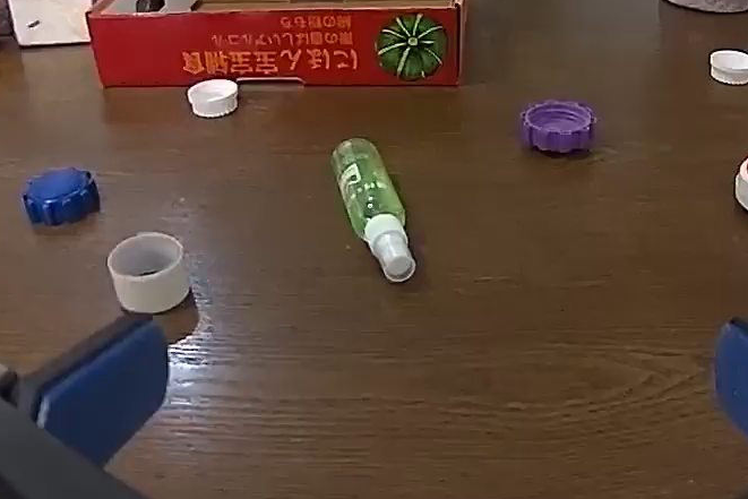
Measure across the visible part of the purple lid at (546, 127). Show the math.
Actual size ≈ 5.2 cm
Endpoints: (521, 127), (593, 127)
Apparent size = 593 − 521 = 72 px
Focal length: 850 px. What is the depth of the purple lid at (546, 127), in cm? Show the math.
Distance from the camera = focal length × actual size ÷ apparent size = 850 × 5.2 ÷ 72 = 61.4 cm
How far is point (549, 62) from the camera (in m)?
0.747
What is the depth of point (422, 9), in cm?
67.0
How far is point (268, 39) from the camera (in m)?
0.687
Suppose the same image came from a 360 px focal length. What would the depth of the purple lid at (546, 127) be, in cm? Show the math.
Distance from the camera = focal length × actual size ÷ apparent size = 360 × 5.2 ÷ 72 = 26.0 cm
